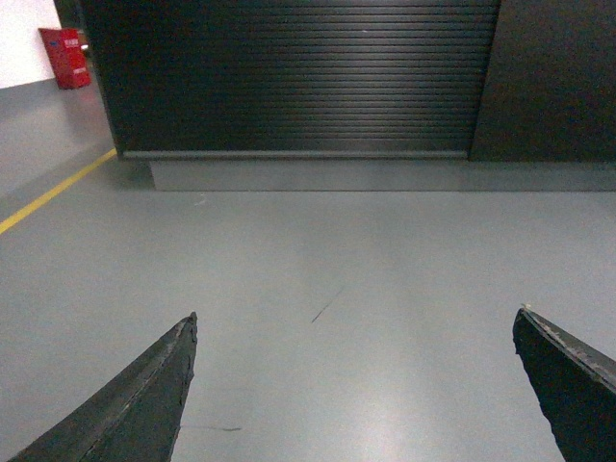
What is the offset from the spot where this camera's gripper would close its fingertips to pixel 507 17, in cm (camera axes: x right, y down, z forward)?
(57.2, -69.6, 107.3)

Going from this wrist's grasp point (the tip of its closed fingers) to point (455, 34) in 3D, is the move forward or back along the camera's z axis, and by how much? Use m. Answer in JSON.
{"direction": "forward", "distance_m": 1.135}

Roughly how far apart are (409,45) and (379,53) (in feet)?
0.323

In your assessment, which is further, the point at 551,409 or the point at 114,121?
the point at 114,121

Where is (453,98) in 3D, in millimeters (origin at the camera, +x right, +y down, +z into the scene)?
(478, -488, 1346)

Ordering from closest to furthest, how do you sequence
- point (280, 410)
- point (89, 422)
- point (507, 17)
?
point (89, 422) → point (280, 410) → point (507, 17)

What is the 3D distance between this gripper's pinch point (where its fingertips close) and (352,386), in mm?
746

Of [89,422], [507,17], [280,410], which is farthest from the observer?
[507,17]

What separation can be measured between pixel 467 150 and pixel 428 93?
26.3 cm

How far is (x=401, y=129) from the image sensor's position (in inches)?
55.93

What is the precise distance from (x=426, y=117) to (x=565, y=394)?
4.710 feet

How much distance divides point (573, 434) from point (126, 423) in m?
0.086

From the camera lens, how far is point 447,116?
138.1cm

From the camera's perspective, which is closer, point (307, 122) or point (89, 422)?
point (89, 422)

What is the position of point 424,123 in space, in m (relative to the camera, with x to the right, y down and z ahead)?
(0.393, -0.418, 1.403)

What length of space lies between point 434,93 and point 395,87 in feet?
0.456

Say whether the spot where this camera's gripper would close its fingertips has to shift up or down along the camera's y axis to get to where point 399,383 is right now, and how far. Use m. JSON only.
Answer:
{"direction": "down", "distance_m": 0.274}

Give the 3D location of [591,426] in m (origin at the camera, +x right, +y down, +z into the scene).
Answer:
(0.052, 0.036, 0.073)

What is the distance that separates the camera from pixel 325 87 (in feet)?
4.494

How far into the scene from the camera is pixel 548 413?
84mm

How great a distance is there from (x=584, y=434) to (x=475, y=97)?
1.448m

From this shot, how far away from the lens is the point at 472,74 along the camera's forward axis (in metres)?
1.294

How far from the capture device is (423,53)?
4.205 feet

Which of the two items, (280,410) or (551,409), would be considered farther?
(280,410)

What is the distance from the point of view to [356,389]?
0.782 metres

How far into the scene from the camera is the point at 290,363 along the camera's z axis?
844 mm

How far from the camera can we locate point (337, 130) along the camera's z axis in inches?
56.87
